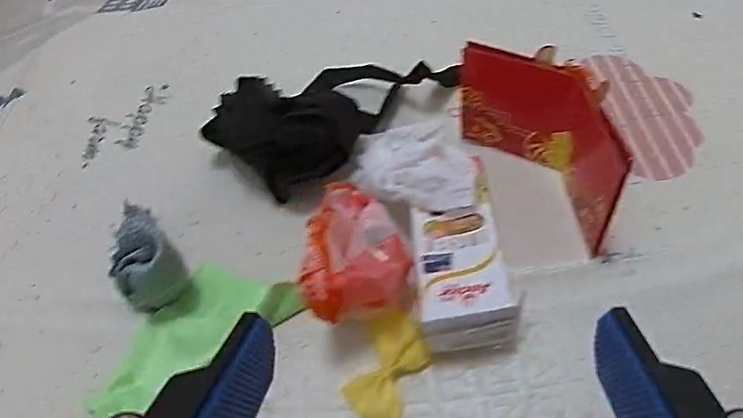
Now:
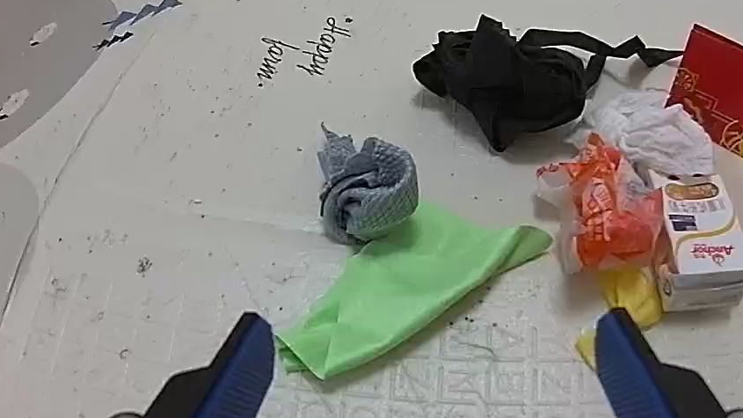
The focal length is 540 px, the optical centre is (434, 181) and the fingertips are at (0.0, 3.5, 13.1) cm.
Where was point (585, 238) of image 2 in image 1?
[308, 297]
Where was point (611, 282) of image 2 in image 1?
[372, 330]
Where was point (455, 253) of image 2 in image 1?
[228, 314]
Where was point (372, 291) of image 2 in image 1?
[159, 355]
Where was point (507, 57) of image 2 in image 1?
[260, 117]
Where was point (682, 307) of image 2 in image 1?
[447, 349]
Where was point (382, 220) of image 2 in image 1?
[154, 291]
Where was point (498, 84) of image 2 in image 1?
[258, 142]
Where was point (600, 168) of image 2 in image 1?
[318, 226]
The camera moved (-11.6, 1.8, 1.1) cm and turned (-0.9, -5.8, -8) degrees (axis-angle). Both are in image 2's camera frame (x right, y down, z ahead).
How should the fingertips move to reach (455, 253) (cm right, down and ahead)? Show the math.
In image 1: (228, 314)
Lens distortion: too large to triangulate
Estimated depth ≈ 30.8 cm
Right of the camera = (x - centre x) × depth / focal length = (455 - 434) × 30.8 / 540 = 1.2 cm
Down from the camera = (y - centre y) × depth / focal length = (253 - 181) × 30.8 / 540 = 4.1 cm
From the fingertips = (right, down, depth) - fingertips = (1.2, 4.1, 30.8) - (0.0, 3.5, 13.1) = (1.2, 0.6, 17.7) cm
Between the fingers? no
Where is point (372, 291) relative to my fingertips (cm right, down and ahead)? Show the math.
In image 1: (159, 355)
Lens distortion: too large to triangulate
Estimated depth ≈ 29.2 cm
Right of the camera ≈ -3.4 cm
Down from the camera ≈ 6.1 cm
From the fingertips = (right, down, depth) - fingertips = (-3.4, 6.1, 29.2) - (0.0, 3.5, 13.1) = (-3.4, 2.6, 16.1) cm
Between the fingers? no
